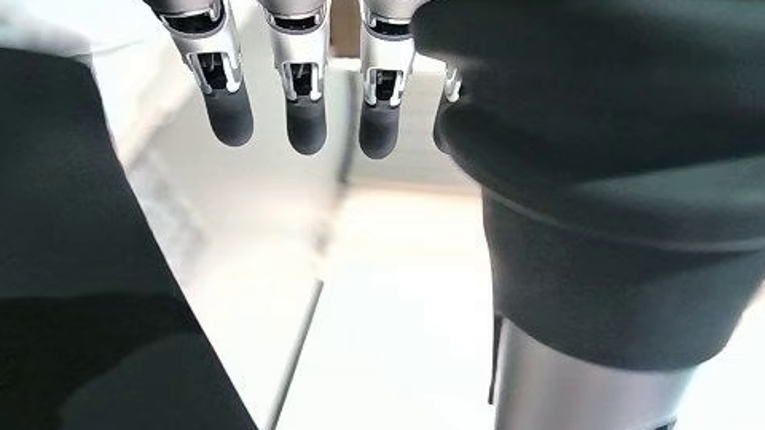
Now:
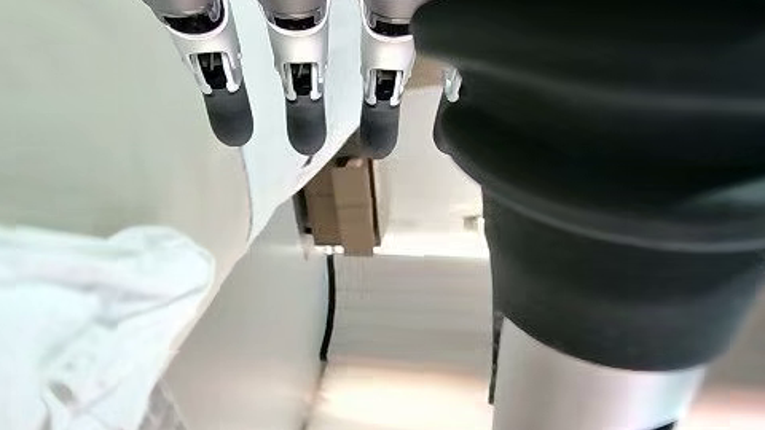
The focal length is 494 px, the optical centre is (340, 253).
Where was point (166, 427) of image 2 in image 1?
[180, 229]
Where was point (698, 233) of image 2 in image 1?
on the gripper
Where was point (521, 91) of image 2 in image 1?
on the gripper
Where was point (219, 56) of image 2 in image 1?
on the gripper
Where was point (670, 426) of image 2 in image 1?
on the gripper
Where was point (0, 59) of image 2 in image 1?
out of view
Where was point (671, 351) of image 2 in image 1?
on the gripper
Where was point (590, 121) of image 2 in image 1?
on the gripper
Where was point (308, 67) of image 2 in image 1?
on the gripper
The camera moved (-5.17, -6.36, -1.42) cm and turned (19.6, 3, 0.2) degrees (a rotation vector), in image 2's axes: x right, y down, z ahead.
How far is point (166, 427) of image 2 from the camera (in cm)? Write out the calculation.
In image 1: (180, 229)
Lens distortion: small
With the camera's turn undone = (180, 229) rotated by (-19.6, -3, -0.2) degrees = (143, 404)
Parallax in x = 143 - 166 = -23 px
Pixels from centre = 143 - 340 = -197 px
Depth = (focal length * move right - pixels from centre * move ahead) / parallax = (494 * (-5.17) - (-197) * (-1.42)) / (-23) = (-2553.98 - 279.74) / (-23) = -2833.72 / (-23) = 123.2 cm
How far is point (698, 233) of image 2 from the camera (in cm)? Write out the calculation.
In image 1: it moves with the camera, so can't triangulate
Depth by eye: about 4.7 cm
